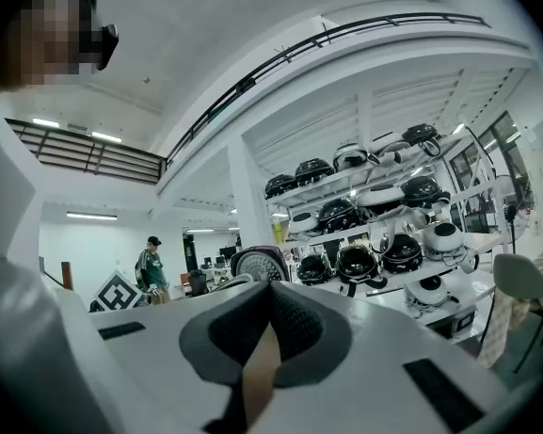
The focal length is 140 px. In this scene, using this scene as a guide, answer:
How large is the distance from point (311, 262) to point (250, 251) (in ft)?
3.005

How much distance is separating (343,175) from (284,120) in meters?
0.892

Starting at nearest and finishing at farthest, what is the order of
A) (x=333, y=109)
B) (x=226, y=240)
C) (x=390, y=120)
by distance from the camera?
(x=333, y=109)
(x=390, y=120)
(x=226, y=240)

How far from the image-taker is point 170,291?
130.34 inches

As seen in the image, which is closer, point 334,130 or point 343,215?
point 343,215

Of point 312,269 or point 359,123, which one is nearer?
point 312,269

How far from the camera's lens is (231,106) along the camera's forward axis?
136.4 centimetres

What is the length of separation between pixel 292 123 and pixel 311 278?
6.193 ft

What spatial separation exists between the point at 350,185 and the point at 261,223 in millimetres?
996

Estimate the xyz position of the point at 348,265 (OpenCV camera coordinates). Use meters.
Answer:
(0.624, 0.391, 1.045)

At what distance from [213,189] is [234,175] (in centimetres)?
202.9

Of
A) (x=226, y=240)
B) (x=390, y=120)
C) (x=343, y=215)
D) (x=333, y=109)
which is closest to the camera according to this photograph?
(x=343, y=215)

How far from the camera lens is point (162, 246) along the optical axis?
351.1 cm

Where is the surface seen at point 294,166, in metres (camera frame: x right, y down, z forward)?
(0.486, -1.086, 2.912)

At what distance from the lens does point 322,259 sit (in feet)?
4.441

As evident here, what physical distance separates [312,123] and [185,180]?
2.102 meters

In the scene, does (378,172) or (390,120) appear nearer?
(378,172)

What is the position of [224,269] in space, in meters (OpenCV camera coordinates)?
(-1.969, 2.225, 5.629)

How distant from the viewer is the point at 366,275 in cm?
92.0

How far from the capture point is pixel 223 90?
2.691 meters

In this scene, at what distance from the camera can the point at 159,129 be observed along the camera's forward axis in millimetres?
3300

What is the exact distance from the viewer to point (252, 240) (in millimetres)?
1234

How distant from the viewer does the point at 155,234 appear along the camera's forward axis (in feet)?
11.227
